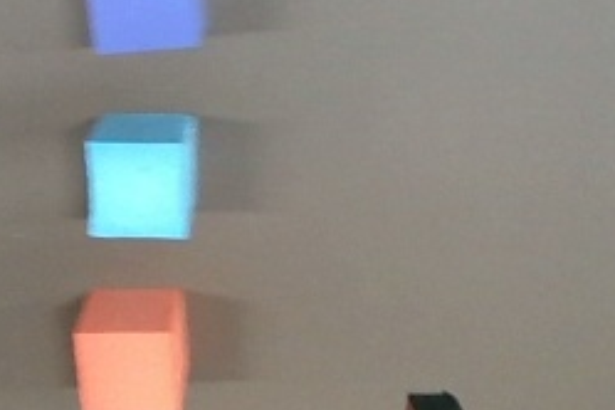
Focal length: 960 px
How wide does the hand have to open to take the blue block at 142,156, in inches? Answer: About 2.6 inches
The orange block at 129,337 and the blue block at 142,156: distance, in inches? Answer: About 4.9 inches
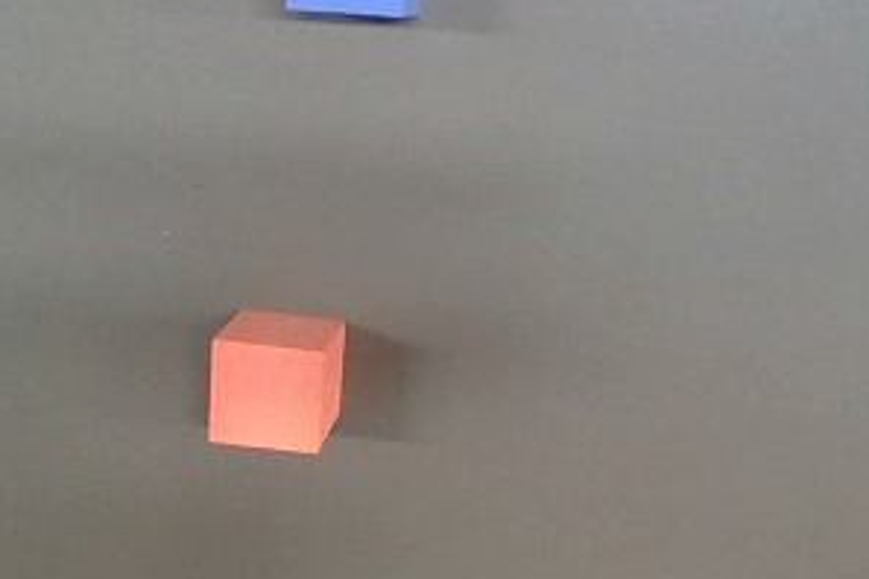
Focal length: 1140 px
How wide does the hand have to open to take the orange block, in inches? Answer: About 2.8 inches
